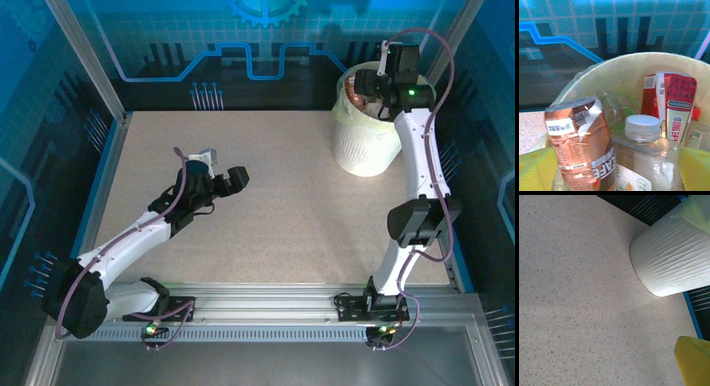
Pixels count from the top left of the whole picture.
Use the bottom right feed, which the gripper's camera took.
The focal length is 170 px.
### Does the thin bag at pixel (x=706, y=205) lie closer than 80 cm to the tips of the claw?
yes

